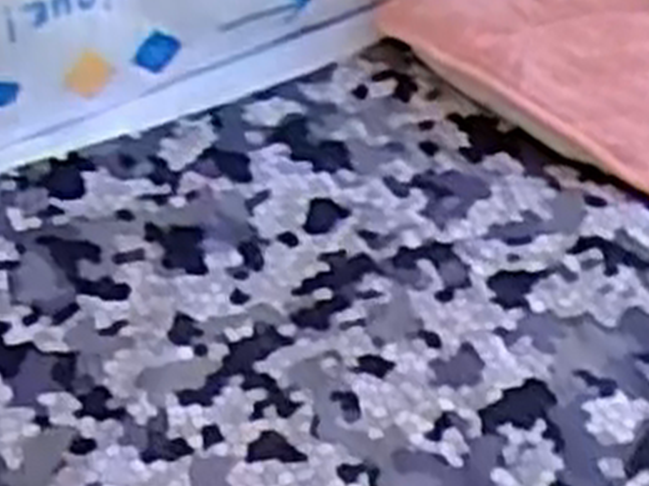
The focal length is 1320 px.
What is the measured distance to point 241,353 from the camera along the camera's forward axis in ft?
3.282

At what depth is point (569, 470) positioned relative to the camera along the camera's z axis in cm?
89.6

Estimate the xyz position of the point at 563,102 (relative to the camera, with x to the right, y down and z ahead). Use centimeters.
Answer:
(21.8, -12.8, 119.9)

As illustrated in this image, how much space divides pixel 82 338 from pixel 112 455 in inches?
5.05

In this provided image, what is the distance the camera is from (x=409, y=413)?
37.03 inches

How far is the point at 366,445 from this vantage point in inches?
36.20

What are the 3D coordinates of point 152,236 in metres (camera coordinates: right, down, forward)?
(-0.141, -0.005, 1.104)

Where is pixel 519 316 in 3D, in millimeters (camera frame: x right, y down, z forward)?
(152, 57, 1019)

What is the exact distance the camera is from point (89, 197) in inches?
44.79

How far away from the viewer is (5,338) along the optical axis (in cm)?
101.1

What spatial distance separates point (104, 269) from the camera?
1073 mm

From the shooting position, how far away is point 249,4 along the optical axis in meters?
1.279

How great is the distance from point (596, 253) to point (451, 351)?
168 millimetres

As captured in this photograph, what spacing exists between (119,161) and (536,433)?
476 mm

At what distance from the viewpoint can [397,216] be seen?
1.129m

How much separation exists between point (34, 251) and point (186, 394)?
217mm
